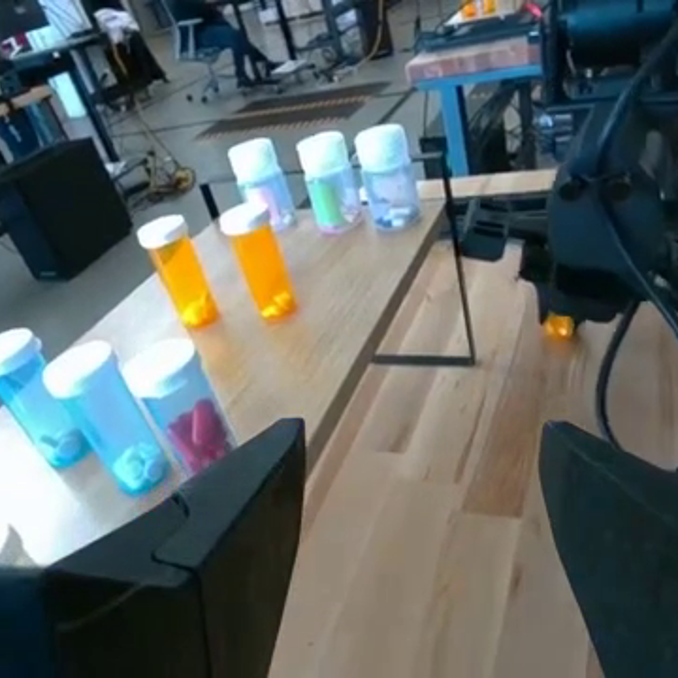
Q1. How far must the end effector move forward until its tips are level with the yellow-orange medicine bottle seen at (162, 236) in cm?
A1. Approximately 23.5 centimetres

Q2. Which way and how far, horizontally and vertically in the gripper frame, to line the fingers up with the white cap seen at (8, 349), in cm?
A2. Left by 16.7 centimetres, down by 3.4 centimetres

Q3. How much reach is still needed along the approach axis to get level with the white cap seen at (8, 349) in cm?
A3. Approximately 14.3 centimetres

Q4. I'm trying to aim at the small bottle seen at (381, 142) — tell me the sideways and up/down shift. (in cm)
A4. Left by 1.0 centimetres, up by 4.4 centimetres

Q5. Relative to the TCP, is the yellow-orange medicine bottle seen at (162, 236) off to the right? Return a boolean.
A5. False

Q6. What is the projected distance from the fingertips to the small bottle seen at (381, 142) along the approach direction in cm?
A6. Approximately 31.4 centimetres

